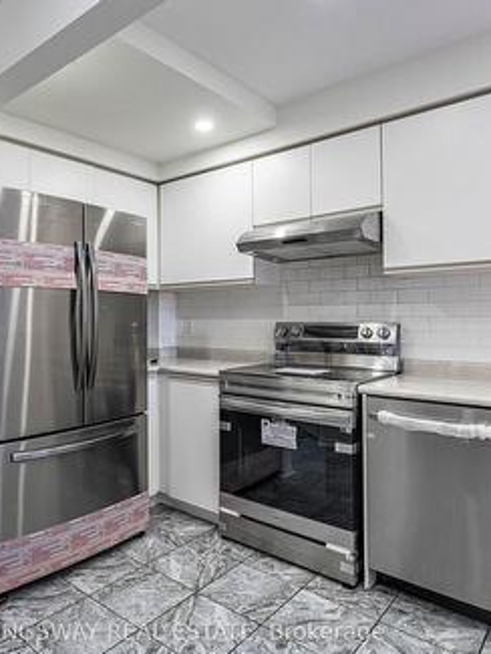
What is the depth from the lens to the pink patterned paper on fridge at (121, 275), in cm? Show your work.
Opposite edges: (95, 272), (147, 272)
Real span across the view ~ 28.2 cm
Apparent span = 147 - 95 = 52 px
Focal length ~ 480 px
Distance = focal length * real span / apparent span = 480 * 28.2 / 52 = 260.3 cm
